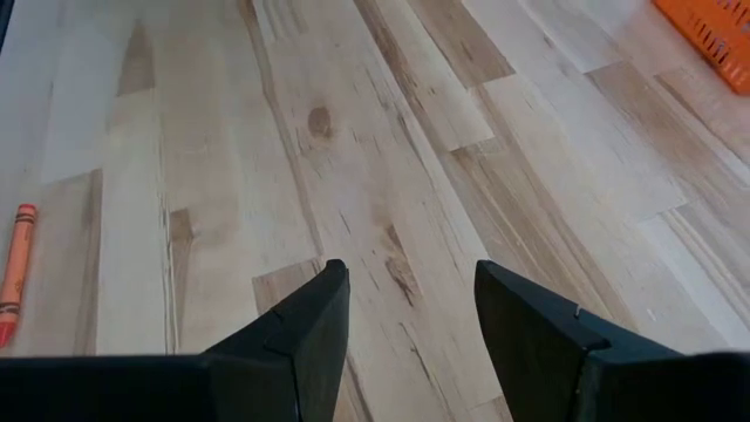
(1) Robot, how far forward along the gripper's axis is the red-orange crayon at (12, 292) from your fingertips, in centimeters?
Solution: 9.0
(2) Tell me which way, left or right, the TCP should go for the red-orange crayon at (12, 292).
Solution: left
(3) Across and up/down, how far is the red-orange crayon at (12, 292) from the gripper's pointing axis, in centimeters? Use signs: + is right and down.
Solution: -22.4, 6.5
